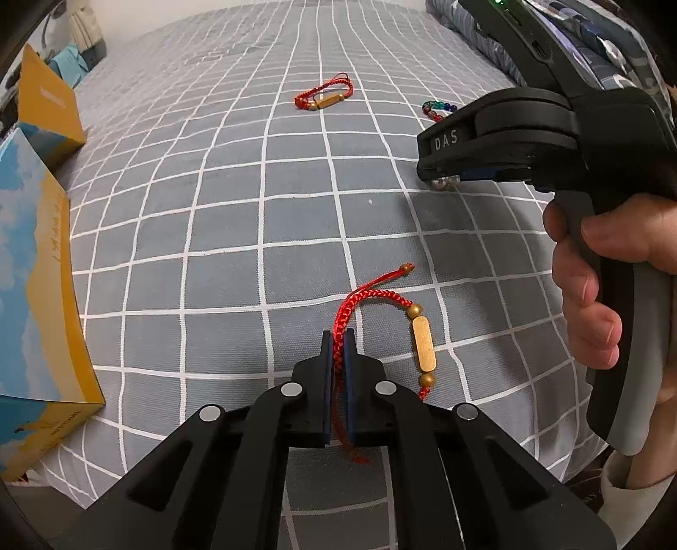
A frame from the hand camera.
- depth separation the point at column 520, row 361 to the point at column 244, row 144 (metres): 0.06
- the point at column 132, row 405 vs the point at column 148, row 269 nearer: point at column 132, row 405
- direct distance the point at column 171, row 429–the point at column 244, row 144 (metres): 0.21
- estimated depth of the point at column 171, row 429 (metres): 0.10
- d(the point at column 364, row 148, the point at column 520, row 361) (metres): 0.19
